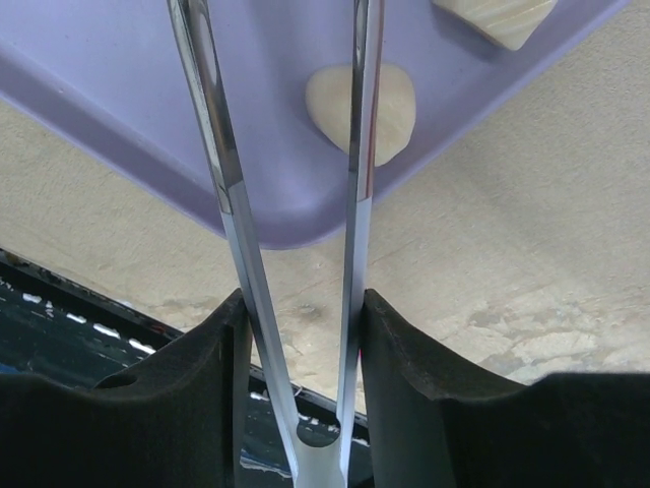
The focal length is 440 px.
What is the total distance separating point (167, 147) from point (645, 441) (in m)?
0.145

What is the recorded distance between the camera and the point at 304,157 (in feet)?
0.496

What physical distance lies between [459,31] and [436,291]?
0.113 m

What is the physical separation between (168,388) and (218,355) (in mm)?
24

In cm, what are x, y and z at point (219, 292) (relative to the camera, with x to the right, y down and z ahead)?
(-4.8, 2.2, 19.7)

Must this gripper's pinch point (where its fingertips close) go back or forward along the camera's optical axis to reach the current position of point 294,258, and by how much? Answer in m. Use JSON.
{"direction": "forward", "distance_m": 0.037}

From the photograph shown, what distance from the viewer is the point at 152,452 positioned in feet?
0.178

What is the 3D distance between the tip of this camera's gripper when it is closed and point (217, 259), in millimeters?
54

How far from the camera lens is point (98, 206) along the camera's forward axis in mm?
164

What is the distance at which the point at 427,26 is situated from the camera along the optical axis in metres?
0.126

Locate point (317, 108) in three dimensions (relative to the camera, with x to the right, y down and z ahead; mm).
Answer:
(-2, -40, 130)

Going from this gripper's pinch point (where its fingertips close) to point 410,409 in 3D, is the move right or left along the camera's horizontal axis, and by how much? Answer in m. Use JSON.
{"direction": "right", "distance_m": 0.020}

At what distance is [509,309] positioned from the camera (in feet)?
0.703

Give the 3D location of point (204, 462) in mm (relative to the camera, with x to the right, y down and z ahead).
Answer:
(-20, 36, 72)

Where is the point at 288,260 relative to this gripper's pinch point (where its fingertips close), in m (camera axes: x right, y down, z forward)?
(-0.009, -0.011, 0.037)

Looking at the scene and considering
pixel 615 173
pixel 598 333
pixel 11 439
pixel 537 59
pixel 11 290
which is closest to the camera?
pixel 11 439

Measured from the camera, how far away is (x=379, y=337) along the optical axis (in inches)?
4.01

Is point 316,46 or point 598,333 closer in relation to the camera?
point 316,46

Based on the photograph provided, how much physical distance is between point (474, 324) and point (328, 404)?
4.08 inches

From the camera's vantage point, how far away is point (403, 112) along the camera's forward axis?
4.94 inches

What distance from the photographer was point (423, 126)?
0.143 metres

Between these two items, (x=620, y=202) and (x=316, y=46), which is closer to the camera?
(x=316, y=46)

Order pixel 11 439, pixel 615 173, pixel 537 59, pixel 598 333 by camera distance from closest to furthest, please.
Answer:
pixel 11 439
pixel 537 59
pixel 615 173
pixel 598 333

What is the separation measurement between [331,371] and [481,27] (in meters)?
0.183

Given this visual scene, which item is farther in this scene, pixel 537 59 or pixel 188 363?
pixel 537 59

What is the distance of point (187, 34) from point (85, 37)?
55 millimetres

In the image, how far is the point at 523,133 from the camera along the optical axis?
0.502ft
